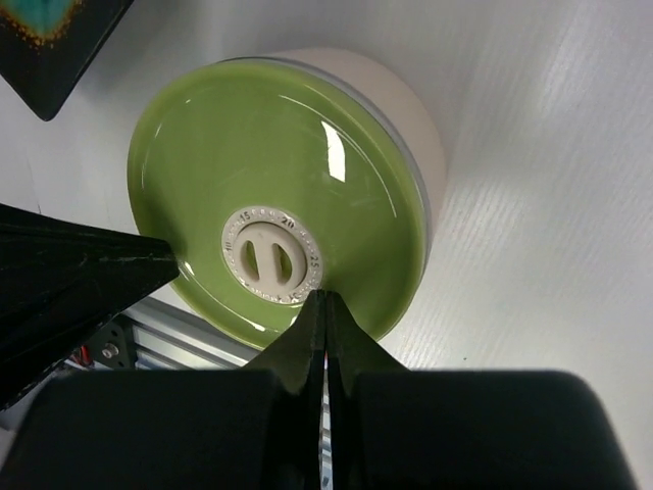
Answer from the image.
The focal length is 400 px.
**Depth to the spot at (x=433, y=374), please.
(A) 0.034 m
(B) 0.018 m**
(A) 0.034 m

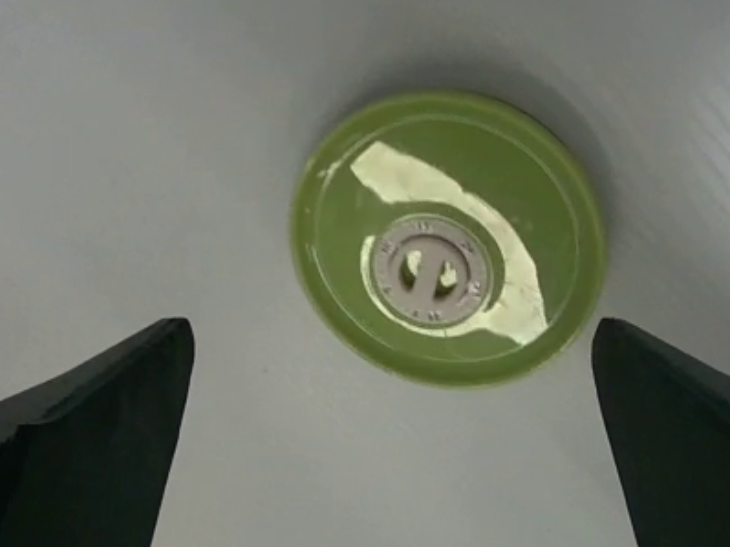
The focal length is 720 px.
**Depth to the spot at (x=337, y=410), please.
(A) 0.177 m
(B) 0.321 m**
(B) 0.321 m

